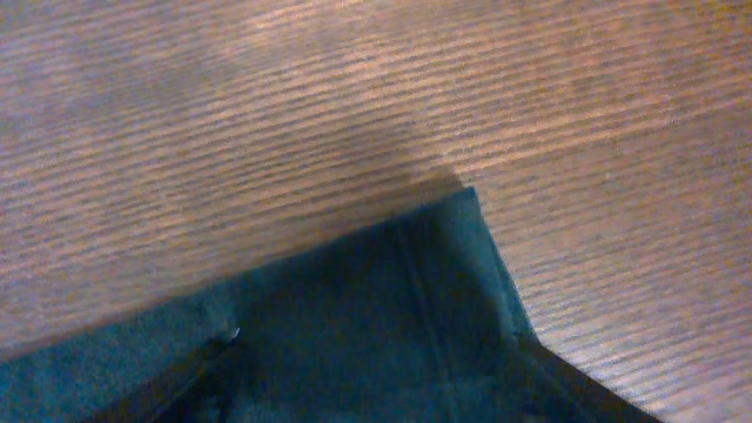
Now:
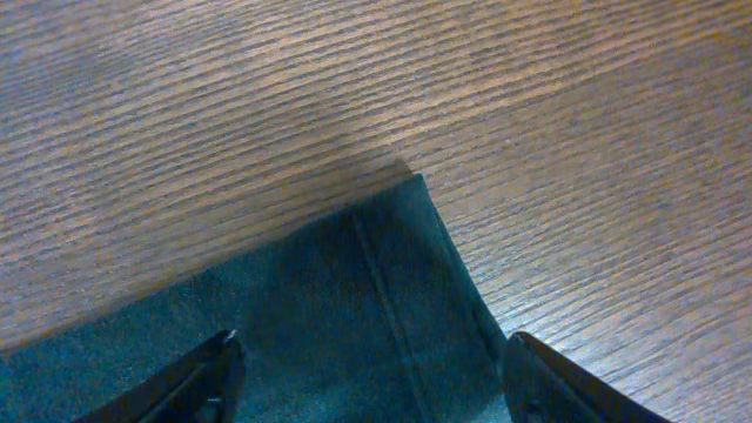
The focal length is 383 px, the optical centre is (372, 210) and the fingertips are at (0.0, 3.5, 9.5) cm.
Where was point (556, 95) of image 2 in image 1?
[664, 130]
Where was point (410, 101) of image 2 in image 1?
[507, 126]
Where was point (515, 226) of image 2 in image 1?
[612, 266]
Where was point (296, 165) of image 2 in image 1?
[385, 182]
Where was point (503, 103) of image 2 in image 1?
[605, 135]
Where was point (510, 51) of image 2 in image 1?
[616, 80]
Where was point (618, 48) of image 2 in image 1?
[737, 84]
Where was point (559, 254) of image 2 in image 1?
[661, 302]
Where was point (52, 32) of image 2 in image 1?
[168, 39]
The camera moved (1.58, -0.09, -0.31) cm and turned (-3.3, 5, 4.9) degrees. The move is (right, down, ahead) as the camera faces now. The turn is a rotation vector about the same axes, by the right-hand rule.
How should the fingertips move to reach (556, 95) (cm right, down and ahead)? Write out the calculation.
Match in image 1: (664, 130)
Lens distortion: small
Without the rotation = (664, 130) rotated by (3.3, -5, -4.9) degrees = (610, 90)
Disparity in x = 610 − 556 = 54 px
Pixels from centre = 610 − 372 = 238 px
Depth = (focal length × move right − pixels from centre × move ahead) ÷ disparity = (383 × 1.58 − 238 × (-0.31)) ÷ 54 = (605.14 − (-73.78)) ÷ 54 = 678.92 ÷ 54 = 12.6 cm
Right of the camera = (x − centre x) × depth ÷ focal length = (556 − 372) × 12.6 ÷ 383 = 6.1 cm
Down from the camera = (y − centre y) × depth ÷ focal length = (95 − 210) × 12.6 ÷ 383 = -3.8 cm
From the fingertips = (right, down, depth) − fingertips = (6.1, -3.8, 12.6) − (0.0, 3.5, 9.5) = (6.1, -7.3, 3.1) cm
Between the fingers? no
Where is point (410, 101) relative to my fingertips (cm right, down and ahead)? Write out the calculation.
Match in image 1: (507, 126)
Lens distortion: small
Without the rotation = (507, 126) rotated by (3.3, -5, -4.9) degrees = (464, 95)
Disparity in x = 464 − 410 = 54 px
Pixels from centre = 464 − 372 = 92 px
Depth = (focal length × move right − pixels from centre × move ahead) ÷ disparity = (383 × 1.58 − 92 × (-0.31)) ÷ 54 = (605.14 − (-28.52)) ÷ 54 = 633.66 ÷ 54 = 11.7 cm
Right of the camera = (x − centre x) × depth ÷ focal length = (410 − 372) × 11.7 ÷ 383 = 1.2 cm
Down from the camera = (y − centre y) × depth ÷ focal length = (101 − 210) × 11.7 ÷ 383 = -3.3 cm
From the fingertips = (right, down, depth) − fingertips = (1.2, -3.3, 11.7) − (0.0, 3.5, 9.5) = (1.2, -6.8, 2.2) cm
Between the fingers? no
